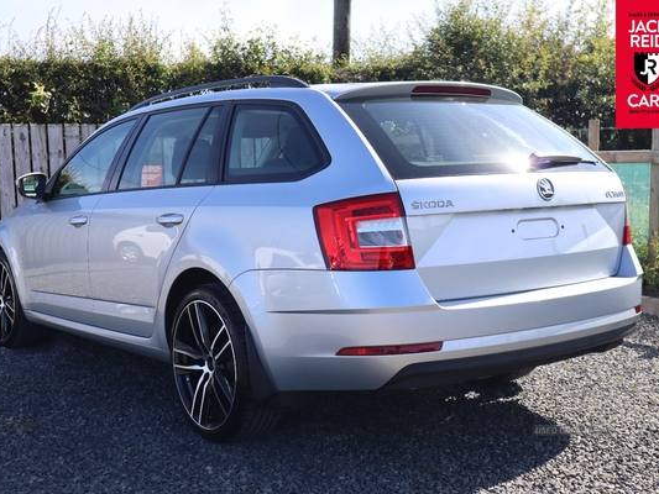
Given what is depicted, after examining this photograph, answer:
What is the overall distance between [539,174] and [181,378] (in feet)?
6.64

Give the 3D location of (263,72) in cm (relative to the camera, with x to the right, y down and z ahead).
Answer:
(-90, -240, 1107)

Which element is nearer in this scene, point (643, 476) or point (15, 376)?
point (643, 476)

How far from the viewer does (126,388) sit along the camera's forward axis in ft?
16.1

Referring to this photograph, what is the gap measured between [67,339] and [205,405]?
281 centimetres

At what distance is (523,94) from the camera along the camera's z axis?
13889mm

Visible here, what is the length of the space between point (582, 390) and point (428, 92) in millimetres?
2038

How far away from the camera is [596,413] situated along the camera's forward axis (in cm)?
430

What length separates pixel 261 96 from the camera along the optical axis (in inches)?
158

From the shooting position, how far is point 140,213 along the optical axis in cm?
430

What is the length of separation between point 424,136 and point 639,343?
3.14 metres

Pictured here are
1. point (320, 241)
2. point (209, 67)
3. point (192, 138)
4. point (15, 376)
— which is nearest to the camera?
point (320, 241)

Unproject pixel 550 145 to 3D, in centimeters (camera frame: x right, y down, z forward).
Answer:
(106, -49, 390)

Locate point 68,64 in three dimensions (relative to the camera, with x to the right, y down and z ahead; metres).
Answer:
(-3.15, -2.20, 9.72)

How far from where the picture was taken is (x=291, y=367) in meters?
3.41

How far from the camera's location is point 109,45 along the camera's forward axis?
34.7ft

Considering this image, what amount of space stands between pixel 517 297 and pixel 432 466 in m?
0.84

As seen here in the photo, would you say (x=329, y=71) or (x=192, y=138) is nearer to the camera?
(x=192, y=138)

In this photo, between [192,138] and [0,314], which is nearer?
[192,138]

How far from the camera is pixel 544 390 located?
4.69 meters

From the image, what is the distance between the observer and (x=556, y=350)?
3.52 m

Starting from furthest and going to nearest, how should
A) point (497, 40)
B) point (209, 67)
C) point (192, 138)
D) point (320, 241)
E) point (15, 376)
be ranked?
point (497, 40) > point (209, 67) > point (15, 376) > point (192, 138) > point (320, 241)

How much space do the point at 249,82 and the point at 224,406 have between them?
5.45 feet
